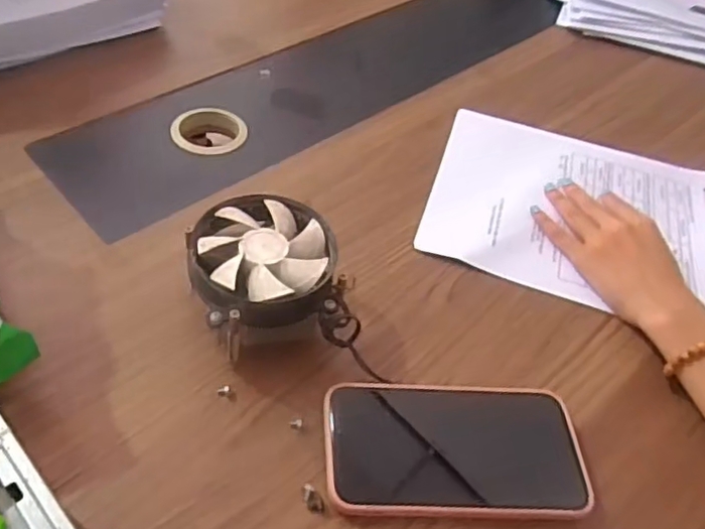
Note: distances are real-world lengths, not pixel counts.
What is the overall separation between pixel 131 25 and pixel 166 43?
43mm

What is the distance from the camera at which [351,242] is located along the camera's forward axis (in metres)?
0.517

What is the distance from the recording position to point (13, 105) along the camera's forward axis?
22.25 inches

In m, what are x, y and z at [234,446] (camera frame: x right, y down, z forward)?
(-0.073, 0.111, 0.383)

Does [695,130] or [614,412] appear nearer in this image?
[614,412]

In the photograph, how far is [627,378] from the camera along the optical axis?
1.524 feet

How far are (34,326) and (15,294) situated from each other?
3.4 centimetres

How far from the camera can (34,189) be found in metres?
0.501

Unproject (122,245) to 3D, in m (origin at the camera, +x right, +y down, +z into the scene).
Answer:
(-0.180, -0.015, 0.476)

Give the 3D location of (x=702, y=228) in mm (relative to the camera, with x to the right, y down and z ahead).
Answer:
(298, -32, 588)

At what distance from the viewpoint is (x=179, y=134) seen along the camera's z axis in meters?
0.578

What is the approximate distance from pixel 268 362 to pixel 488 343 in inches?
6.22

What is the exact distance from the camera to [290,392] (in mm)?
412

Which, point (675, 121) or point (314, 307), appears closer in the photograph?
point (314, 307)

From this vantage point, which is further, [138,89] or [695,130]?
[695,130]

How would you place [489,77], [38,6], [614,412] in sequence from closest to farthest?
[614,412]
[38,6]
[489,77]

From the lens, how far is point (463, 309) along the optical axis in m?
0.481

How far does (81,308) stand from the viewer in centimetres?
43.0

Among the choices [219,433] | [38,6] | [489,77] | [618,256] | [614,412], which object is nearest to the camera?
[219,433]

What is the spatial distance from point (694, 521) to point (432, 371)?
0.168 metres

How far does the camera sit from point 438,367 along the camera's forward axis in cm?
44.3

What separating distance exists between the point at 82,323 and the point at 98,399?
6.2cm

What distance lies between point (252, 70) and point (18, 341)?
1.409ft
